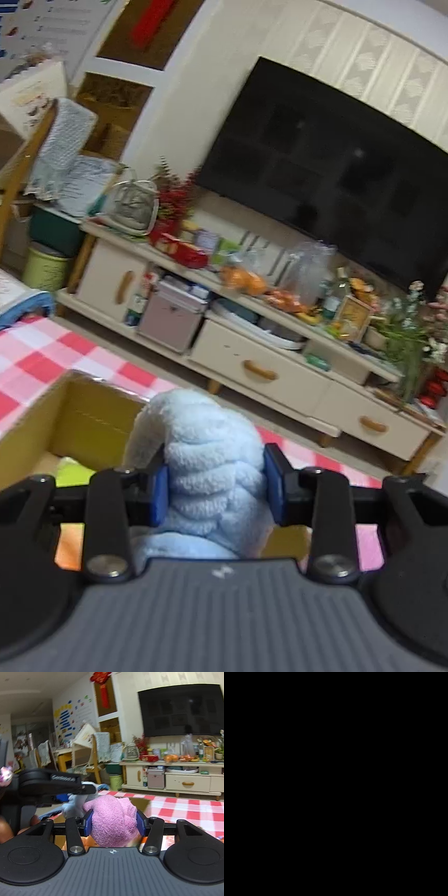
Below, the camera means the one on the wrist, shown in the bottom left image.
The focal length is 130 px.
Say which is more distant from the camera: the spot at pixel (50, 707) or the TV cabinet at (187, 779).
the spot at pixel (50, 707)

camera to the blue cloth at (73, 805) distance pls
approximately 20.4 centimeters

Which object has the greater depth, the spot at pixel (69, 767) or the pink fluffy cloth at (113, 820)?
the spot at pixel (69, 767)

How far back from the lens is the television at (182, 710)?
approximately 111.4 centimeters

